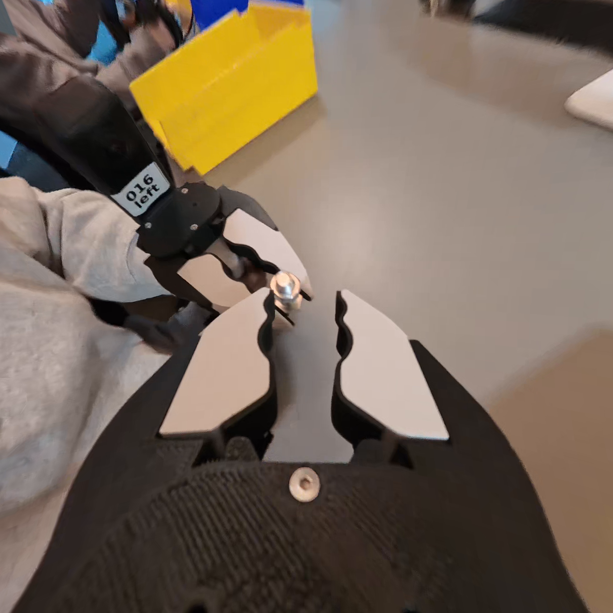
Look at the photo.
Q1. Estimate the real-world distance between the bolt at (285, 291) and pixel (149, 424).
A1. 94 mm

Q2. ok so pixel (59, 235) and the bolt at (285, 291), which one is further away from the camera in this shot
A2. pixel (59, 235)

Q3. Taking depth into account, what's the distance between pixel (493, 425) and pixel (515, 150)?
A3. 368 mm

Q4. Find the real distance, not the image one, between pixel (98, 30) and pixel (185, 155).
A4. 956 mm

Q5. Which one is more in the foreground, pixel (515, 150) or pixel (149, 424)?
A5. pixel (149, 424)

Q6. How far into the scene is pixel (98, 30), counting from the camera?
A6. 862 mm

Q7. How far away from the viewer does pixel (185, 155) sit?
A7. 417 mm

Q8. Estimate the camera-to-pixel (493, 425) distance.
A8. 66 mm

